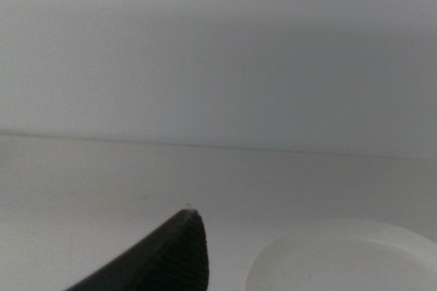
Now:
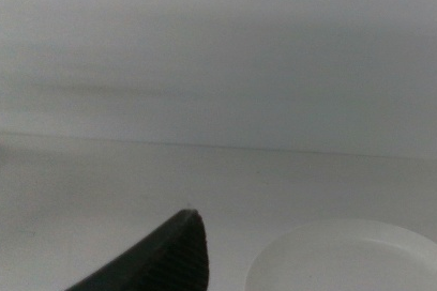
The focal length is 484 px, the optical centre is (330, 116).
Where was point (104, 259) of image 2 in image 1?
[103, 259]
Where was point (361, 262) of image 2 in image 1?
[361, 262]
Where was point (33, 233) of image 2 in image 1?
[32, 233]
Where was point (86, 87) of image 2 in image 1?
[85, 86]
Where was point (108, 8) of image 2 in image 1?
[108, 7]
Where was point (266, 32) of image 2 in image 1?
[265, 32]
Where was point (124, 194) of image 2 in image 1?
[124, 193]
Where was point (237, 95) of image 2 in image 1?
[236, 95]
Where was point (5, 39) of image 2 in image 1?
[4, 38]
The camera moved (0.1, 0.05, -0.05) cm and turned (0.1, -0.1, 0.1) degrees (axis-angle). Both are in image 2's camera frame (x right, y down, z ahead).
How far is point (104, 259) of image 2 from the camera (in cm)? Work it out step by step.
Match in image 1: (103, 259)
Lens distortion: small
Corrected for the turn = (103, 259) rotated by (-0.1, 0.1, -0.1) degrees = (104, 260)
Shift in y = 260 − 259 = 1 px, too small to triangulate
Estimated depth ≈ 42.4 cm
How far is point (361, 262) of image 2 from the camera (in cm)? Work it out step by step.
Match in image 1: (361, 262)
Lens distortion: small
Corrected for the turn = (361, 262) rotated by (-0.1, 0.1, -0.1) degrees = (362, 263)
Shift in x = 362 − 361 = 1 px, too small to triangulate
Estimated depth ≈ 44.0 cm
